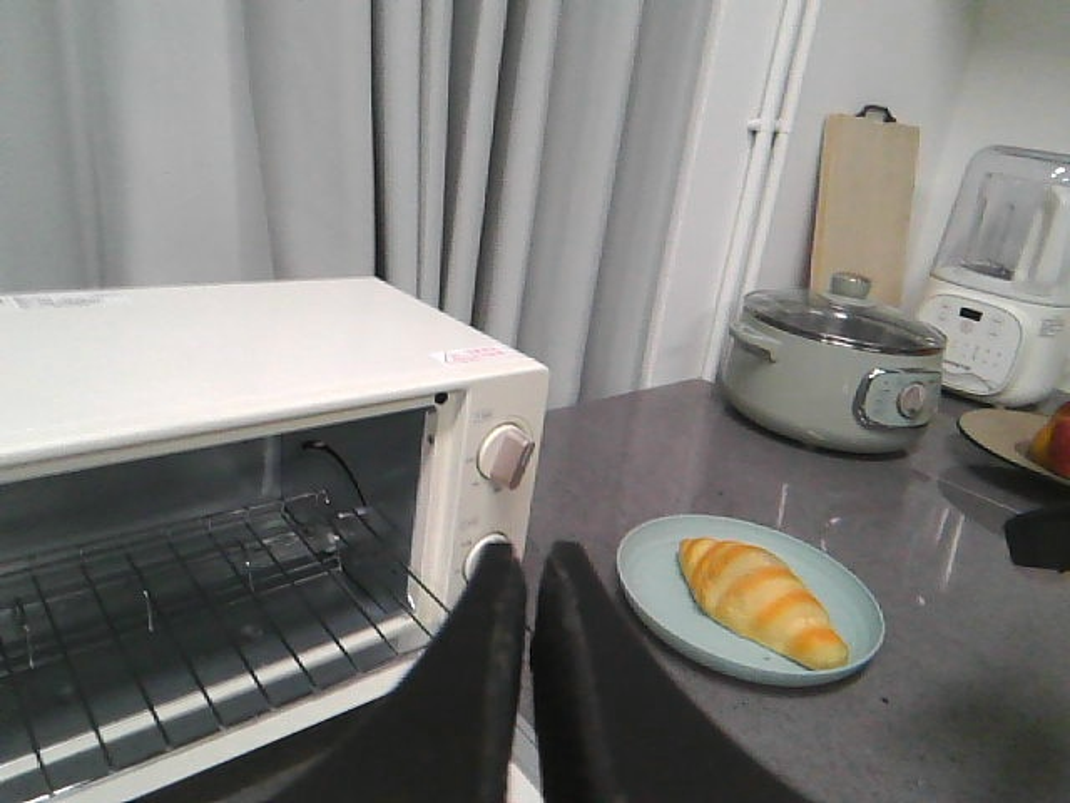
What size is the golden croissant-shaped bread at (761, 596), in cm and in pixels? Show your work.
Actual size ≈ 12.9 cm
Edges: (680, 556), (840, 636)
Size in the image = √((840 − 680)² + (636 − 556)²) = 179 px
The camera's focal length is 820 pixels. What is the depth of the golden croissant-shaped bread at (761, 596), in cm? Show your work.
Depth = focal length × actual size / size in the image = 820 × 12.9 / 179 = 59.1 cm
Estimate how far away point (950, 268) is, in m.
1.258
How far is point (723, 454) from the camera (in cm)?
89.6
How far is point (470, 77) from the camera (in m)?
0.756
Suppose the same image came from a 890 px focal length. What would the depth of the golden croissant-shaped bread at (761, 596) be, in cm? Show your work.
Depth = focal length × actual size / size in the image = 890 × 12.9 / 179 = 64.1 cm
